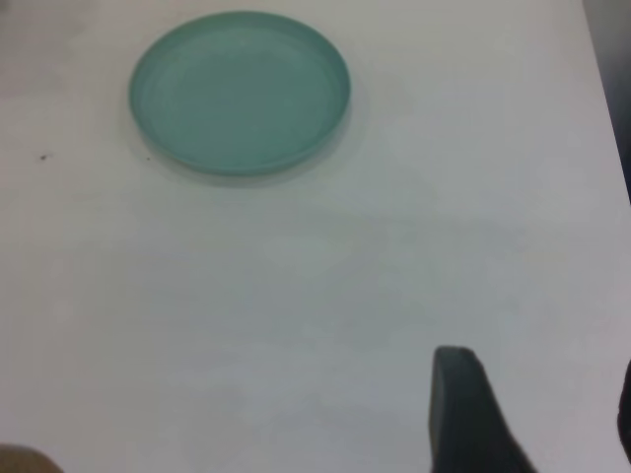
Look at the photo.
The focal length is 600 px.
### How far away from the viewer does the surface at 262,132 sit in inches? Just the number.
21.8

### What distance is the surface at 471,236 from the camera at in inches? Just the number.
19.7

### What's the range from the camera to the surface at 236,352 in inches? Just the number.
17.5

